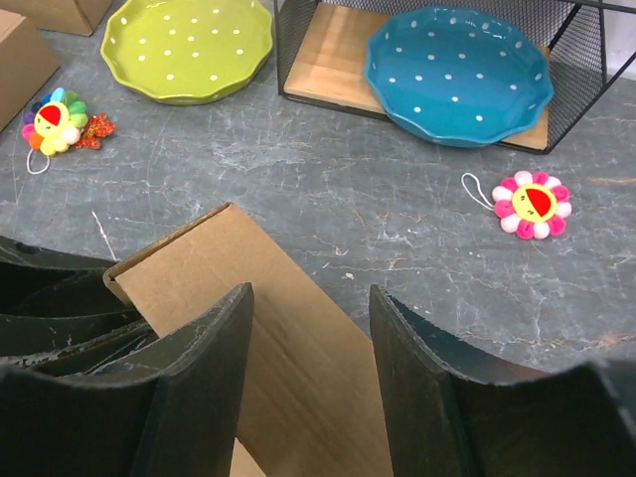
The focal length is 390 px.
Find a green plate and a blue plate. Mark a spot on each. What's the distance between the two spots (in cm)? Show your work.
Green plate: pixel (189, 45), depth ≈ 45.5 cm
Blue plate: pixel (457, 70), depth ≈ 42.5 cm
Gap across the image ≈ 30.8 cm
Depth gap = 45.5 - 42.5 = 3.0 cm
Straight-line distance = √(gap across the image² + depth gap²) = √(30.8² + 3.0²) = 30.9 cm
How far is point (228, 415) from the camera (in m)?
0.105
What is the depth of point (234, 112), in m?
0.426
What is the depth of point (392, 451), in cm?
10.8
